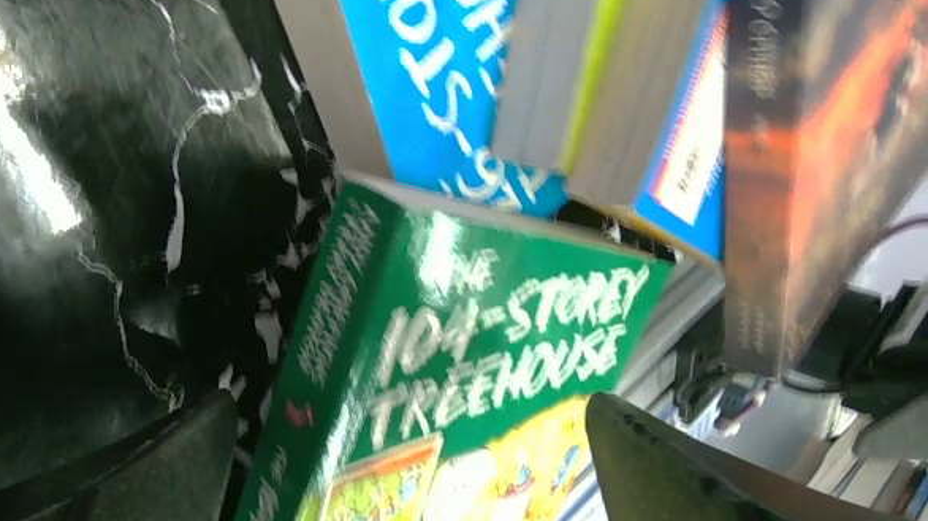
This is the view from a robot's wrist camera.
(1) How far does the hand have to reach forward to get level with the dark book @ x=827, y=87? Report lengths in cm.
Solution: approx. 6.0 cm
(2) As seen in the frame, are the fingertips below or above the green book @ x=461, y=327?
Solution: below
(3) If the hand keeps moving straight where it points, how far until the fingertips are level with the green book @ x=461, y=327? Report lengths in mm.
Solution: approx. 14 mm
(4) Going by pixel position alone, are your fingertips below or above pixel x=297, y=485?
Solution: above
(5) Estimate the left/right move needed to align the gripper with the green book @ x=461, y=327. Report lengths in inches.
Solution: right 0.4 in
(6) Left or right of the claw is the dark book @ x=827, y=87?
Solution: right
